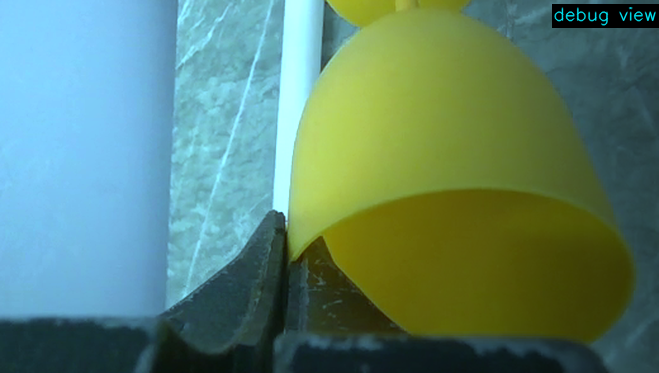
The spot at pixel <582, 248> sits 134 millimeters from the camera.
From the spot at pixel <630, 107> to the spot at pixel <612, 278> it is 156 millimeters.
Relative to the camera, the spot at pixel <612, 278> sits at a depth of 125 millimeters.
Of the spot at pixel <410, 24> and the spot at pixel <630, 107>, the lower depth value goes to the spot at pixel <410, 24>.
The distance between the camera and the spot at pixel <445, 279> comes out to 161 millimeters.
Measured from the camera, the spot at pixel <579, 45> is 264 millimeters away.
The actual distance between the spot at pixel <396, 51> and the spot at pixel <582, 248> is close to 65 millimeters.
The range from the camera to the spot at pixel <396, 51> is 128 millimeters.
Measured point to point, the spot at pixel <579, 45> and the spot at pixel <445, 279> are 166 millimeters apart.
